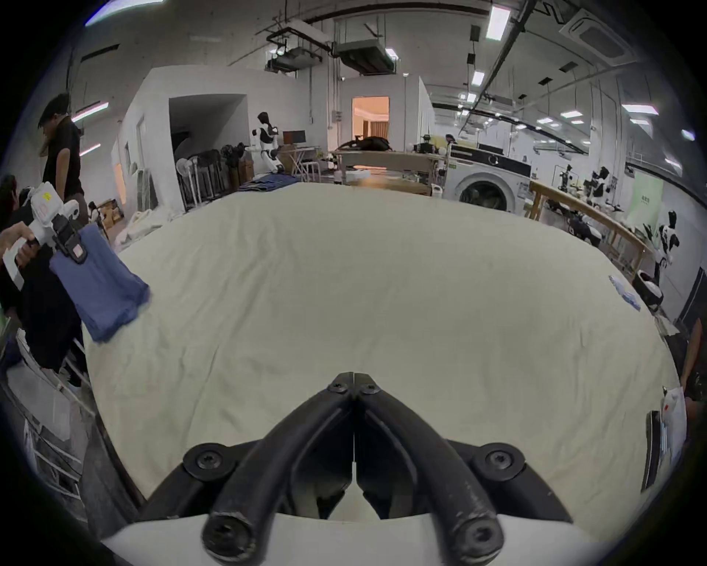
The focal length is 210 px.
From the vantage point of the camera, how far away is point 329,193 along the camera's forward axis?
818mm

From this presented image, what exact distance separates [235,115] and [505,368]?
5960 mm

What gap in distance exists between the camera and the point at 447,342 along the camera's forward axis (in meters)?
0.220

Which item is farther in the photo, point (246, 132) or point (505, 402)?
point (246, 132)

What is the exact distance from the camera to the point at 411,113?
174.82 inches

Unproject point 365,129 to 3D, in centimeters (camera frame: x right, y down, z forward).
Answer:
(36.7, -466.6, 525.3)

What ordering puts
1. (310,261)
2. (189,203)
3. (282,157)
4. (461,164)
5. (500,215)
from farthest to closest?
(282,157) > (189,203) > (461,164) > (500,215) > (310,261)

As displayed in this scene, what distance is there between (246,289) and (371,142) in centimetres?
157.7

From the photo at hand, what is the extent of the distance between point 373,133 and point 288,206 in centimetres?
633.1

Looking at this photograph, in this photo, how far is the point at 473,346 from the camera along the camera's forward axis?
212mm

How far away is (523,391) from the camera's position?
156mm

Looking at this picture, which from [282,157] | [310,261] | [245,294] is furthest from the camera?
[282,157]

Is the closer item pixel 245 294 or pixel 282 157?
pixel 245 294

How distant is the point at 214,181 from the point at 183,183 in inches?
37.62

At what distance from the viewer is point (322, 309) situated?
0.264m

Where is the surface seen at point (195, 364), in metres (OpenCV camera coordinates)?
(-0.182, 0.094, 0.185)

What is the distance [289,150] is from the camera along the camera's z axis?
4012 mm

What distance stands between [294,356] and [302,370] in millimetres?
19

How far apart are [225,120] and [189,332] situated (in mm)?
5987

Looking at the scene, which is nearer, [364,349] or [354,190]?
[364,349]

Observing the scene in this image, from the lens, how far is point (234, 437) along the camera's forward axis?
0.131m

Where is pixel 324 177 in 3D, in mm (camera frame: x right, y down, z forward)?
(-685, -2490, 4484)

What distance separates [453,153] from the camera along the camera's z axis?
1.085 meters
